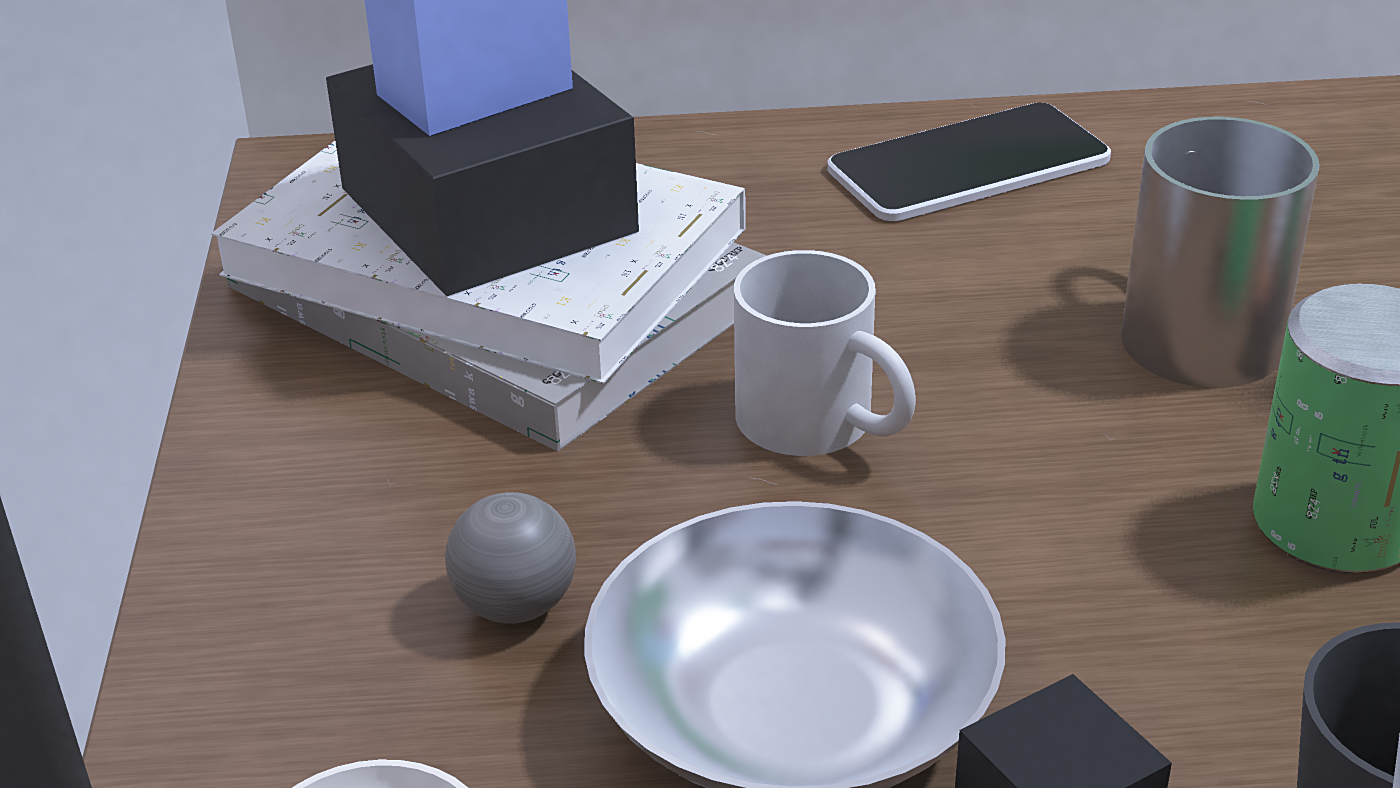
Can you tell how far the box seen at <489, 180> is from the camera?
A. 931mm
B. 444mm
A
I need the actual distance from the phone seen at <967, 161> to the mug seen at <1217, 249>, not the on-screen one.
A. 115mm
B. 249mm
B
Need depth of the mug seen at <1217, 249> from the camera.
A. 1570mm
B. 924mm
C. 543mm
B
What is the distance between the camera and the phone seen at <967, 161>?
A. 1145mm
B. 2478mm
A
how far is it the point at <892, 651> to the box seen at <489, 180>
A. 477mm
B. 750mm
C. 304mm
C
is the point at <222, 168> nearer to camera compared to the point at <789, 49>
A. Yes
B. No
B
